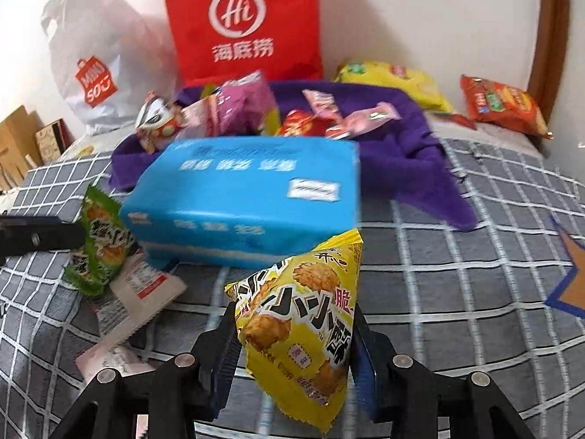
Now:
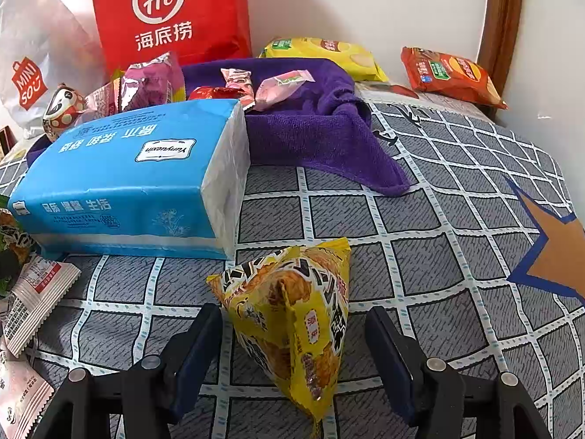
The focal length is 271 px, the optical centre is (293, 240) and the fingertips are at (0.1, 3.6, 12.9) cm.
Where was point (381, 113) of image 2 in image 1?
[451, 149]
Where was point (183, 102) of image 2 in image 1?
[298, 134]
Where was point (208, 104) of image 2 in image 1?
[331, 145]
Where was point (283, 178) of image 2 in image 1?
[380, 210]
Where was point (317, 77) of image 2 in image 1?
[400, 114]
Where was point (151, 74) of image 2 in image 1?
[250, 94]
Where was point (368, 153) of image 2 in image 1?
[448, 194]
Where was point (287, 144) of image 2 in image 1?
[385, 182]
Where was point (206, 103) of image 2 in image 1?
[328, 143]
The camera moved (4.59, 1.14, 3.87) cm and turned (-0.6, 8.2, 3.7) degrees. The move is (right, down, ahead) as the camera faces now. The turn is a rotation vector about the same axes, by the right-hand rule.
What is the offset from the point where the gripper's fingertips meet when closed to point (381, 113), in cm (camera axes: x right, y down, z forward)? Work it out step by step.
Same point in image 1: (451, 149)
Lens distortion: too large to triangulate
Depth by eye ≈ 24.5 cm
Right of the camera ≈ 9.0 cm
Down from the camera ≈ -13.0 cm
Offset = (right, down, depth) - fingertips = (9.0, -13.0, 24.5) - (0.1, 3.6, 12.9) = (8.9, -16.6, 11.6) cm
If I closed now, would that point be between the fingertips? no
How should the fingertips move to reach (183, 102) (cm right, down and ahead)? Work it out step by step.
Same point in image 1: (298, 134)
Lens distortion: too large to triangulate
Depth by eye ≈ 13.8 cm
Right of the camera ≈ -6.7 cm
Down from the camera ≈ -8.3 cm
Offset = (right, down, depth) - fingertips = (-6.7, -8.3, 13.8) - (0.1, 3.6, 12.9) = (-6.8, -11.9, 0.9) cm
If I closed now, would that point be between the fingertips? no
